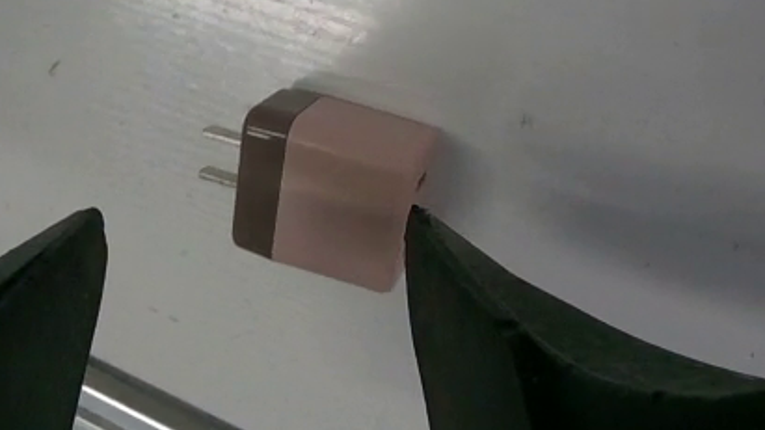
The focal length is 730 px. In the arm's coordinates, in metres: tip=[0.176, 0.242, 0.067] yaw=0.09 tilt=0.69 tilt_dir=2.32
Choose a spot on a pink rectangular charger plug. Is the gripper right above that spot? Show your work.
Pink rectangular charger plug: pixel (330, 175)
Going straight down, the gripper lands at: (315, 176)
Error right in the image ~ 0.003 m
Error up in the image ~ 0.001 m
Image right, in the arm's axes = (cos(yaw), sin(yaw)) = (cos(0.09), sin(0.09)) = (0.996, 0.090)
Image up, in the arm's axes = (-sin(yaw), cos(yaw)) = (-0.090, 0.996)
Move = error right * image right + error up * image up = 0.003 * (0.996, 0.090) + 0.001 * (-0.090, 0.996) = (0.003, 0.001) m
New position = tip + move = (0.176, 0.242) + (0.003, 0.001) = (0.179, 0.243) m
Distance to move = sqrt(0.003**2 + 0.001**2) = 0.003 m
Lined up (within 0.02 m)? 0.003 < 0.02, so yes
